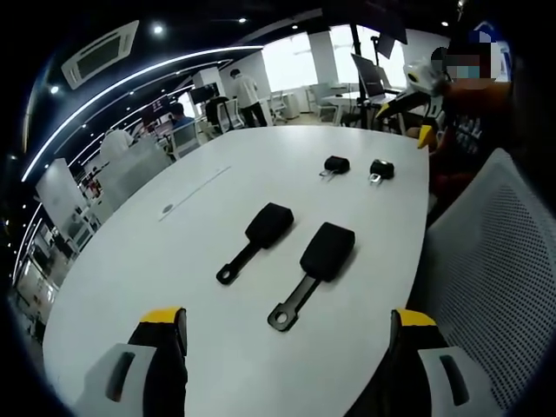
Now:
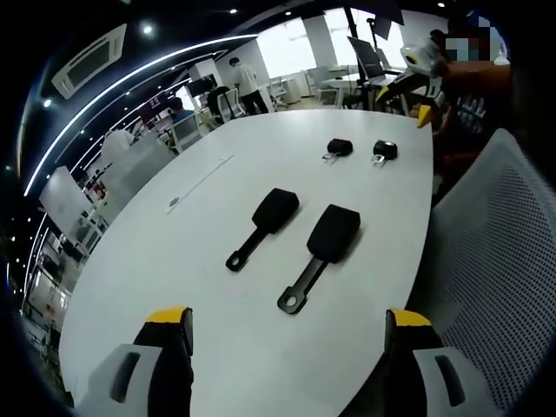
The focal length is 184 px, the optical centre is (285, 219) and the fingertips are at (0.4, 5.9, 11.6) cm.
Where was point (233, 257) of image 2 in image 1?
[224, 270]
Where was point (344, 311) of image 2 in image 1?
[336, 329]
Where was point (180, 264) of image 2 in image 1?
[170, 272]
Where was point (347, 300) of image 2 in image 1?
[340, 318]
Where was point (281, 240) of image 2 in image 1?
[273, 255]
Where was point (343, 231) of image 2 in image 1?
[337, 250]
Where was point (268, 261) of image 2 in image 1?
[260, 277]
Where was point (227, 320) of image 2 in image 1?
[215, 332]
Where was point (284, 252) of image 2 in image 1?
[276, 268]
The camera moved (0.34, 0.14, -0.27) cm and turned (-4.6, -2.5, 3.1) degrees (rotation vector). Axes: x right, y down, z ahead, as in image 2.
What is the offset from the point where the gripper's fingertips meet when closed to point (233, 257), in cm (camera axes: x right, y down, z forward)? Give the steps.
Same point in image 1: (224, 270)
Lens distortion: small
Corrected for the turn = (224, 270) rotated by (4.6, 2.5, -3.1) degrees = (236, 257)
Shift in x = 236 - 233 = 3 px, too small to triangulate
Estimated depth ~ 26.2 cm
Right of the camera ~ -7.8 cm
Down from the camera ~ 5.6 cm
Offset = (right, down, depth) - fingertips = (-7.8, 5.6, 26.2) - (0.4, 5.9, 11.6) = (-8.2, -0.3, 14.6) cm
Between the fingers? no
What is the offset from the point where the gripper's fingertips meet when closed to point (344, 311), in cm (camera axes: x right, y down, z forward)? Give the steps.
Same point in image 1: (336, 329)
Lens distortion: too large to triangulate
Estimated depth ~ 17.9 cm
Right of the camera ~ 6.5 cm
Down from the camera ~ 10.2 cm
Offset = (right, down, depth) - fingertips = (6.5, 10.2, 17.9) - (0.4, 5.9, 11.6) = (6.1, 4.3, 6.3) cm
Between the fingers? no
